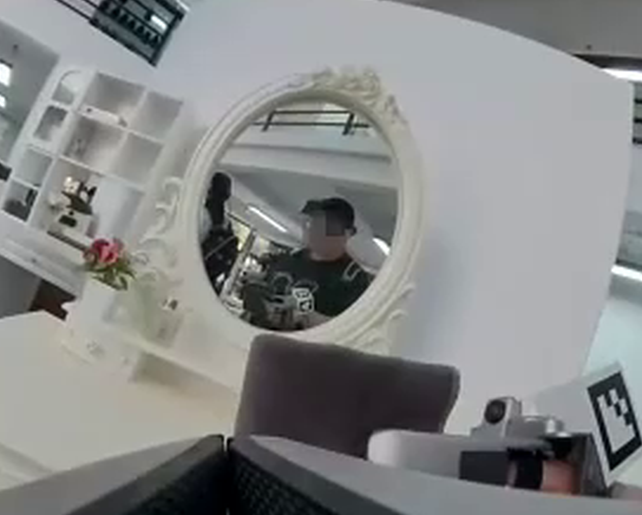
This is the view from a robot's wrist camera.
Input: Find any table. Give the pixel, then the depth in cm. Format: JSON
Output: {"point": [48, 376], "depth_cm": 44.9}
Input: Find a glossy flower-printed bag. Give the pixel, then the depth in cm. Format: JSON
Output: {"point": null, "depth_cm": null}
